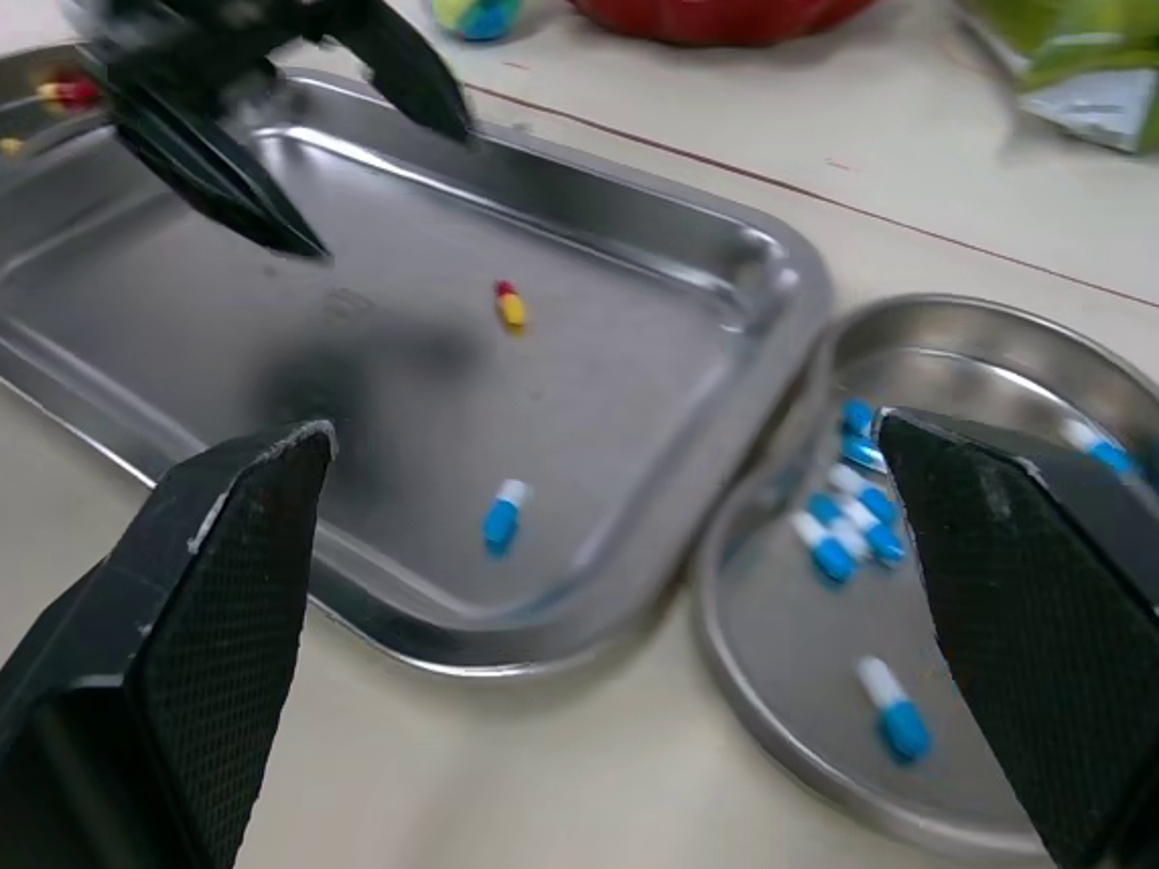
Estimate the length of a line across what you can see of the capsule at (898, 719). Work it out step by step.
Actual span ≈ 2.5 cm
Edge pixels: (866, 656), (917, 757)
Apparent span = sqrt((917 - 866)^2 + (757 - 656)^2) = 113 px
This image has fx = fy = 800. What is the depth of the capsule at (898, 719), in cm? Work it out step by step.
Distance from the camera = focal length * actual span / apparent span = 800 * 2.5 / 113 = 17.7 cm
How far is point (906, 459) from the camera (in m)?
0.095
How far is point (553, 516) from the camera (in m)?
0.226
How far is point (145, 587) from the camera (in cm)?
6.2
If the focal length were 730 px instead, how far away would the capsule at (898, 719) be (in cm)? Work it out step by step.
Distance from the camera = focal length * actual span / apparent span = 730 * 2.5 / 113 = 16.2 cm
